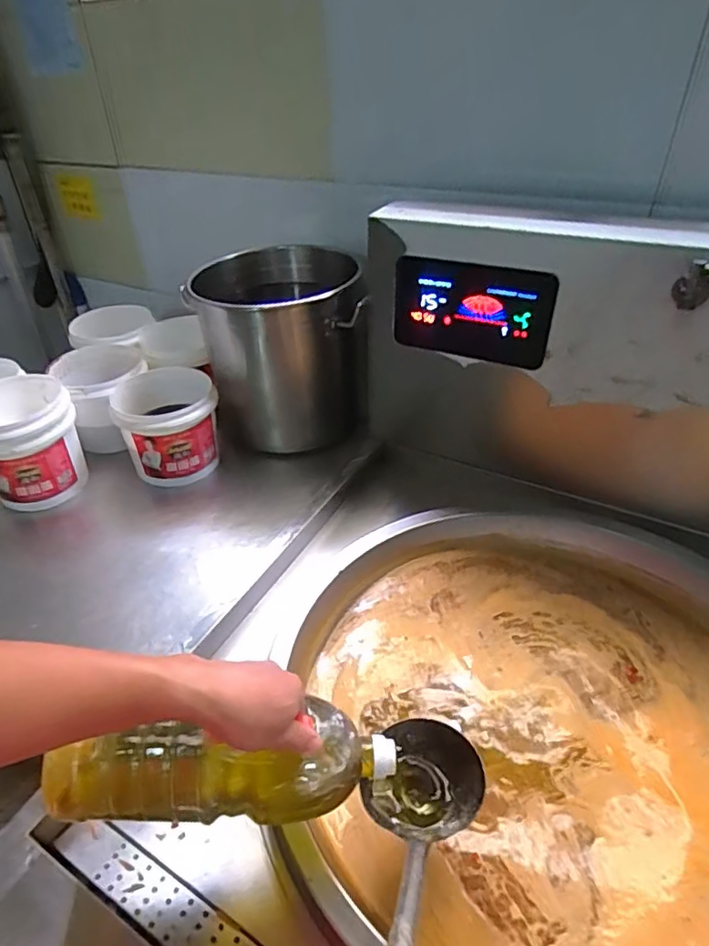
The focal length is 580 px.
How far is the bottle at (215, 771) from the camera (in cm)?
52.3
